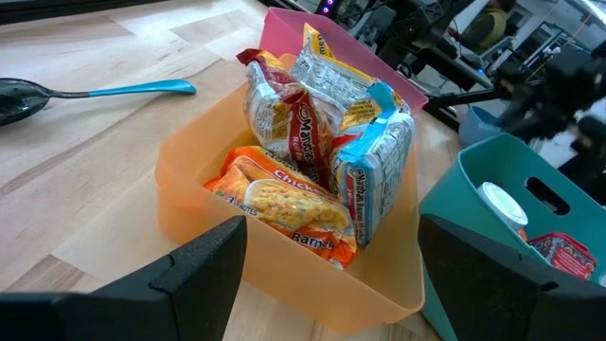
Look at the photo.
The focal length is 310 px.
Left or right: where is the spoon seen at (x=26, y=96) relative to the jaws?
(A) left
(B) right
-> (A)
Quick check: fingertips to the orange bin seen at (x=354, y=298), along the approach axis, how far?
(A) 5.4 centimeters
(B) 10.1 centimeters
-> (A)
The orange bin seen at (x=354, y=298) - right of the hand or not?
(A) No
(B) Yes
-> (B)
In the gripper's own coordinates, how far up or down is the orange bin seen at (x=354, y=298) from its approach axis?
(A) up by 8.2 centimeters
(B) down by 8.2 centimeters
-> (B)
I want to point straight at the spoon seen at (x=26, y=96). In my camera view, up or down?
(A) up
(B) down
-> (A)
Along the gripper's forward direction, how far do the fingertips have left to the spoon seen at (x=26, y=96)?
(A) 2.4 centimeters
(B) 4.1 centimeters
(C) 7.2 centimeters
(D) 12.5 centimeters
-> (D)
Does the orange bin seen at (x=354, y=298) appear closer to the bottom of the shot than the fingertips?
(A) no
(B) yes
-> (B)
